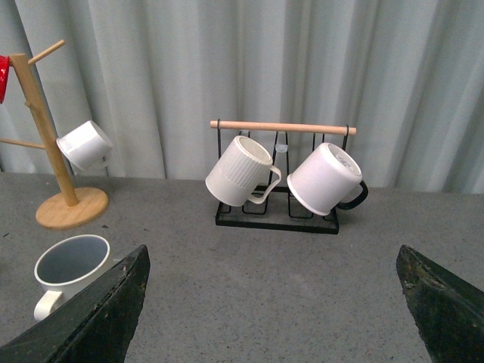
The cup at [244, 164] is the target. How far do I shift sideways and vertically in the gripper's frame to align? left: 6 mm / down: 139 mm
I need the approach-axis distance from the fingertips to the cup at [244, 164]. 351 mm
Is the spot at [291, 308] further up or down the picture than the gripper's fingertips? down
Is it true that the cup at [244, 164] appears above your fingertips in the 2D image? yes
